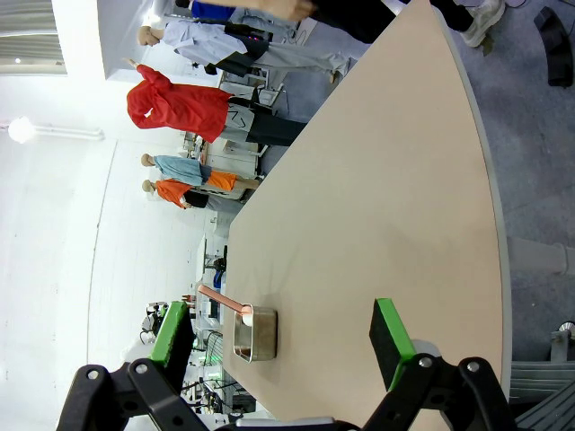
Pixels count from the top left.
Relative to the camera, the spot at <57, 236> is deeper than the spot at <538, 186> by 321 cm.
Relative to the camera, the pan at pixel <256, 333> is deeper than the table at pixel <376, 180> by 23 cm.
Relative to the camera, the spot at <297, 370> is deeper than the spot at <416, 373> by 45 cm.
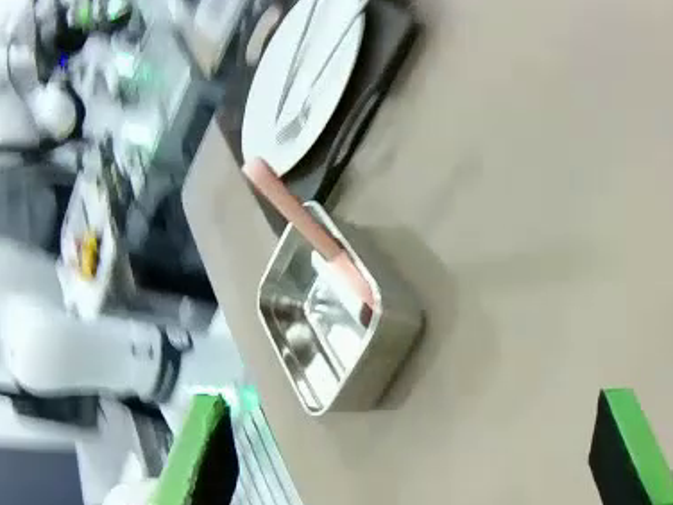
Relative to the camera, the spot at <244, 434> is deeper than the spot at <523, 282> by 59 cm.
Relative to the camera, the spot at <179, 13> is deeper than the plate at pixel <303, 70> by 141 cm.
